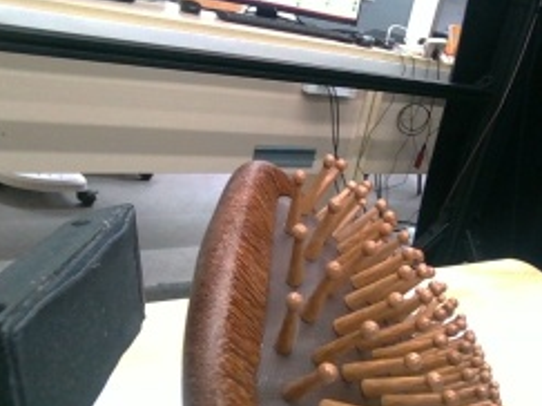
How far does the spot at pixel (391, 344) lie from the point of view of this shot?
Close to 0.088m.
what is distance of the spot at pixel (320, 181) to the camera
Roughly 0.113m.
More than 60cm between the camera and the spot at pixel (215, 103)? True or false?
true
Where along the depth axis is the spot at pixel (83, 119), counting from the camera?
Its depth is about 1.234m.
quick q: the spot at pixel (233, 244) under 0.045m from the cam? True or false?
false
